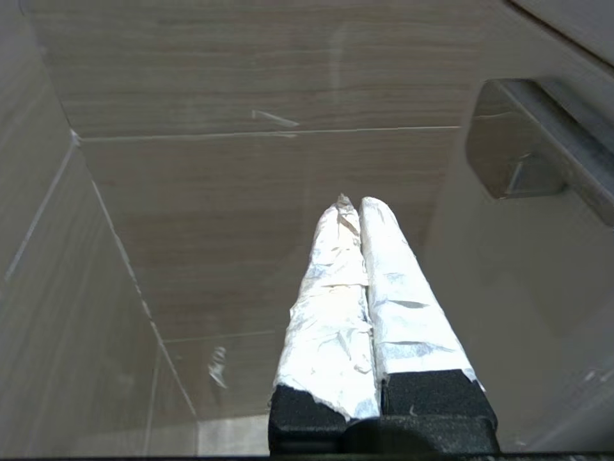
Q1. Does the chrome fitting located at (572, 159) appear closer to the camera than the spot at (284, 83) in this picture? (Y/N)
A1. Y.

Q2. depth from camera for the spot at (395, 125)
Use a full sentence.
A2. Relative to the camera, the spot at (395, 125) sits at a depth of 14.5 in.

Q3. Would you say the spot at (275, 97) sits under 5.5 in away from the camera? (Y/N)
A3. N.

